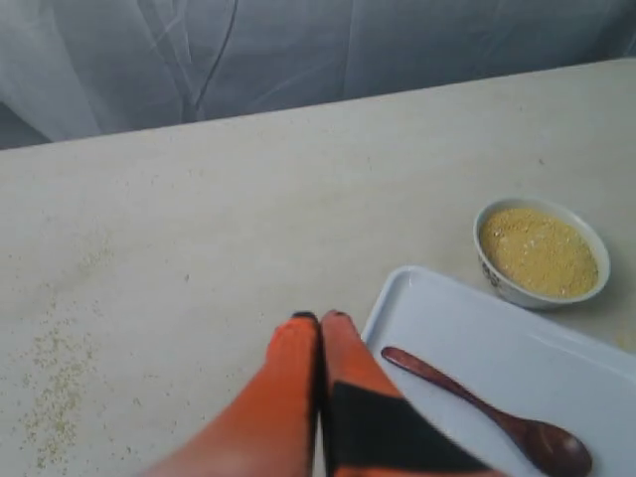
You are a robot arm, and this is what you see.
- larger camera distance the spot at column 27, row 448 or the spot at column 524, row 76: The spot at column 524, row 76
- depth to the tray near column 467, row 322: 47 centimetres
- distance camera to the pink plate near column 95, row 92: Pink plate not found
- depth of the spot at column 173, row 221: 53 centimetres
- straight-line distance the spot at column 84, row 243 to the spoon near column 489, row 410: 42 centimetres
